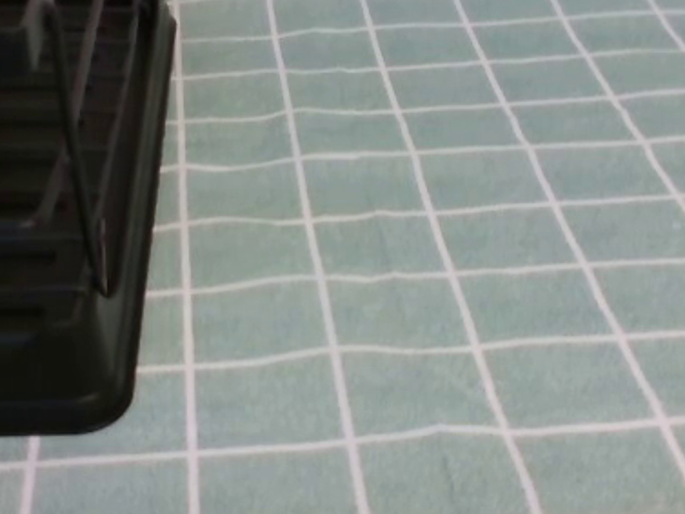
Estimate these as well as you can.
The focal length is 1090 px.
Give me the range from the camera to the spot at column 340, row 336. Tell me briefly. Roughly 39.5 cm from the viewpoint.
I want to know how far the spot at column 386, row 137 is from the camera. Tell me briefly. 49.6 cm or so.
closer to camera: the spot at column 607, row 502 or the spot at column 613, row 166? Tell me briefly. The spot at column 607, row 502 is closest.
